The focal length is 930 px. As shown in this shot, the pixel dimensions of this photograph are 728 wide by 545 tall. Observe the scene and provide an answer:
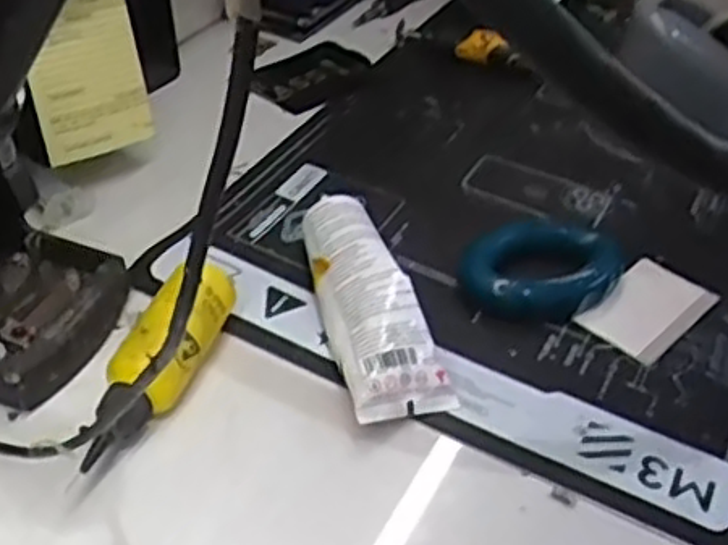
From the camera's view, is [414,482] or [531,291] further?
[531,291]

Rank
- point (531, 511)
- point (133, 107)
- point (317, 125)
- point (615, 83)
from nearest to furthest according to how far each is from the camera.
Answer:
point (615, 83) < point (531, 511) < point (133, 107) < point (317, 125)

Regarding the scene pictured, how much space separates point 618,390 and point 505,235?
0.355ft

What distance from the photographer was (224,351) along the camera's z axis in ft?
1.584

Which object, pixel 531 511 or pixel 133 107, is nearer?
pixel 531 511

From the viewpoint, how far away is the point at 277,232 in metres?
0.562

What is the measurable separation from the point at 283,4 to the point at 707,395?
1.525 feet

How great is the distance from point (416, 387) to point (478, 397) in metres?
0.037

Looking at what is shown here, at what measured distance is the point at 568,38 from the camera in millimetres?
275

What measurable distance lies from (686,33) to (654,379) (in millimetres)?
283

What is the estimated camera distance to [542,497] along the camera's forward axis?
0.429m

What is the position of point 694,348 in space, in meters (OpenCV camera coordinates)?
(0.183, 0.042, 0.517)

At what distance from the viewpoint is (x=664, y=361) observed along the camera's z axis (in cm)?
50.6

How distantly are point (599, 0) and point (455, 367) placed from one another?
0.548 meters

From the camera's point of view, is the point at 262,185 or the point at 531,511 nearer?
the point at 531,511

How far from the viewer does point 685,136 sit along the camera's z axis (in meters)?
0.290

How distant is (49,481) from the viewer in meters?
0.407

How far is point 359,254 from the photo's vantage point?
0.493 meters

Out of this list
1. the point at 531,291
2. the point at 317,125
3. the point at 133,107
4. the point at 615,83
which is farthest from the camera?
the point at 317,125

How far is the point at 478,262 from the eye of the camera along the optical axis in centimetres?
52.5

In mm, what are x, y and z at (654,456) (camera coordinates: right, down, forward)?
(139, 89, 450)

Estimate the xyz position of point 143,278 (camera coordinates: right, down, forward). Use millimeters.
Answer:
(-122, 4, 509)

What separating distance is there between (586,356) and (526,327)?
36mm
